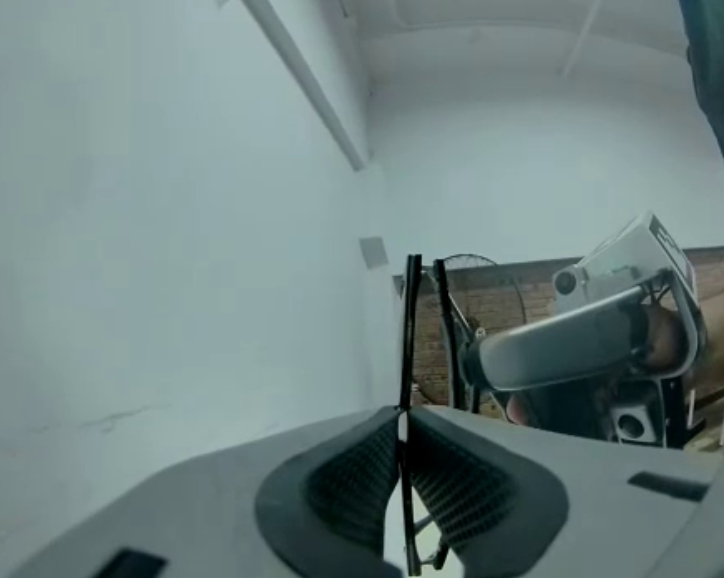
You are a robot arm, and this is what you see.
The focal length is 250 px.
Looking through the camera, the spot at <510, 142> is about 5 ft away.
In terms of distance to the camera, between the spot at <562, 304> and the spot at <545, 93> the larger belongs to the spot at <545, 93>.
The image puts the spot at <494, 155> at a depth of 5 ft.
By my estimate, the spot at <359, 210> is 5 ft from the camera.
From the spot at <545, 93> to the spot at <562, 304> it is 8 ft.
